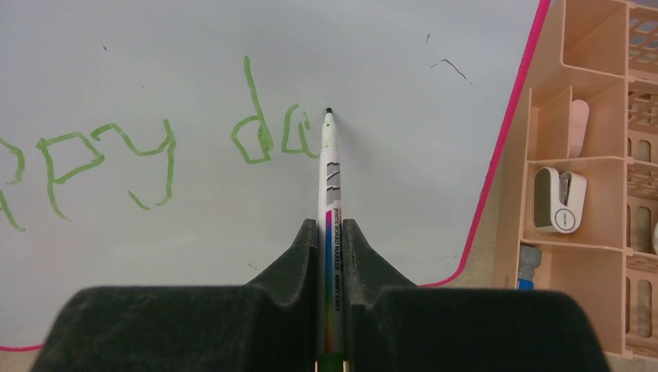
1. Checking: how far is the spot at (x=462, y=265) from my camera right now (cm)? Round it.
30
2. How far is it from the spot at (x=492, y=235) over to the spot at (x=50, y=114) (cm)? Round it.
38
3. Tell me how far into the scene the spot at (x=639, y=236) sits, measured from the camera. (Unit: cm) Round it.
36
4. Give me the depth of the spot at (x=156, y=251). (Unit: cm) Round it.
24
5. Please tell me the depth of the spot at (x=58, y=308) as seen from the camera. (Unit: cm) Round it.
27
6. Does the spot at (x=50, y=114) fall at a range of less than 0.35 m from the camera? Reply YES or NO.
YES
